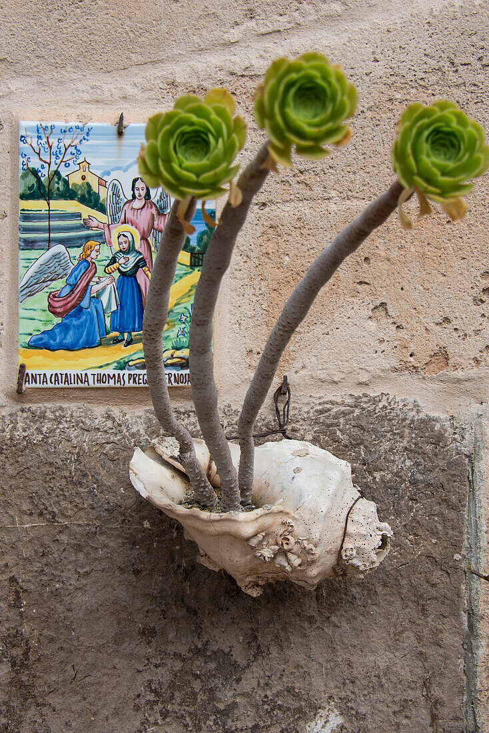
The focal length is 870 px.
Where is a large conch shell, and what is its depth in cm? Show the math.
Pixel: (282, 522)
Edge pixels: (132, 480), (389, 544)
Size in pixels = √((389 − 132)² + (544 − 480)²) = 265 px
Physical size ≈ 24.5 cm
Distance from the camera = focal length × physical size ÷ size in pixels = 870 × 24.5 ÷ 265 = 80.4 cm
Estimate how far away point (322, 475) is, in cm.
82.0
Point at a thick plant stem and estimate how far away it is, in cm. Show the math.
Pixel: (204, 328)
Edge pixels: (224, 510), (265, 143)
Size in pixels = √((265 − 224)² + (510 − 143)²) = 369 px
Physical size ≈ 28.5 cm
Distance from the camera = focal length × physical size ÷ size in pixels = 870 × 28.5 ÷ 369 = 67.2 cm
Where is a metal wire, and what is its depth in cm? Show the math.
Pixel: (278, 412)
Edge pixels: (262, 437), (290, 386)
Size in pixels = √((290 − 262)² + (437 − 386)²) = 58 px
Physical size ≈ 6.2 cm
Distance from the camera = focal length × physical size ÷ size in pixels = 870 × 6.2 ÷ 58 = 93.0 cm
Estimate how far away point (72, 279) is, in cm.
94.1
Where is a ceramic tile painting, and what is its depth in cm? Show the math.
Pixel: (95, 258)
Edge pixels: (78, 124), (110, 386)
Size in pixels = √((110 − 78)² + (386 − 124)²) = 264 px
Physical size ≈ 28.5 cm
Distance from the camera = focal length × physical size ÷ size in pixels = 870 × 28.5 ÷ 264 = 93.9 cm
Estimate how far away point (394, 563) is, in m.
0.908
